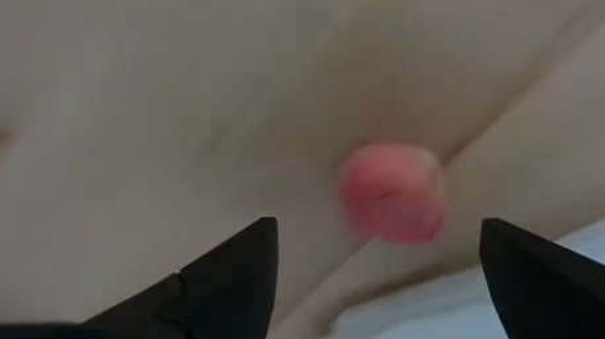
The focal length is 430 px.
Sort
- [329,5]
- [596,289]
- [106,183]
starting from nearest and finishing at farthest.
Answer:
[596,289] → [329,5] → [106,183]

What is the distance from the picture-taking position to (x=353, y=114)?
0.383 ft

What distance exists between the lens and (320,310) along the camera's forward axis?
0.14 metres

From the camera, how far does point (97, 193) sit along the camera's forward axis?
13.1 centimetres

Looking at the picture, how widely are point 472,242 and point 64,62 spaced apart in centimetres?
12.5

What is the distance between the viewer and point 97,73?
0.12 meters

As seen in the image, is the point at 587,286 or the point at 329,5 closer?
the point at 587,286

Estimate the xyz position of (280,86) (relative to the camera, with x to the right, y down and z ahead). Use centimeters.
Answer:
(-0.6, -2.2, 11.6)

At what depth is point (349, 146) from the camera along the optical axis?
0.392ft

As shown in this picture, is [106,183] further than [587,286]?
Yes

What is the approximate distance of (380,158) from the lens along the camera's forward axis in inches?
4.67

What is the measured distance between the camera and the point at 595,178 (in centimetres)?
11.7

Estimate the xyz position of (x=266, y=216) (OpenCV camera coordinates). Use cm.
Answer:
(-1.0, 1.3, 12.1)

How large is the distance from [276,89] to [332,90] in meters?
0.01

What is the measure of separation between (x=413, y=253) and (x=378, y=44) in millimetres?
63

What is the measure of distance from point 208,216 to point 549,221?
4.00 inches

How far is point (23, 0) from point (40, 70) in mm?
18

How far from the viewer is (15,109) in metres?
0.12

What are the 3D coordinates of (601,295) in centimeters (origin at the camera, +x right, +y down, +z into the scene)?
(4.6, 2.0, 6.2)

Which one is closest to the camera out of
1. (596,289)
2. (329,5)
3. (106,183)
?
(596,289)

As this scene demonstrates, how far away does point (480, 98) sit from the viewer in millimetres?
112

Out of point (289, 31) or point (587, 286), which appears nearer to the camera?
point (587, 286)
